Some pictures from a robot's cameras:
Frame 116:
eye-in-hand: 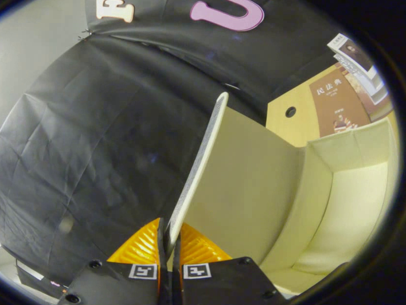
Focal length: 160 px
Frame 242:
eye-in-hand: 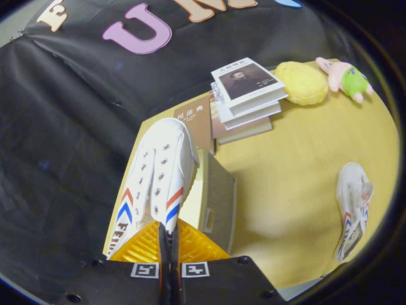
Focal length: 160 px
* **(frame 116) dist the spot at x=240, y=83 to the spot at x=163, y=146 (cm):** 60
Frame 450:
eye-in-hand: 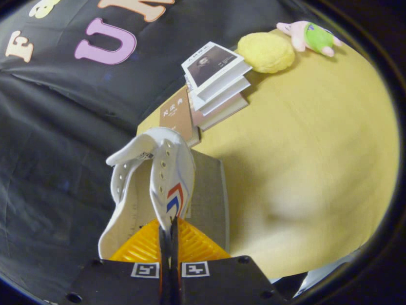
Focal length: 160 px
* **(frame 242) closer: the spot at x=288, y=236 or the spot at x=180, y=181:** spot at x=180, y=181
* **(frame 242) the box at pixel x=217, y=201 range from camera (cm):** 25
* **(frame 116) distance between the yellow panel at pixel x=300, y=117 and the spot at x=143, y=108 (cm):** 69
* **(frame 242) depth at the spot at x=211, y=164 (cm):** 26
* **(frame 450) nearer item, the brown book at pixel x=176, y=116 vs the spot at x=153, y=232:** spot at x=153, y=232
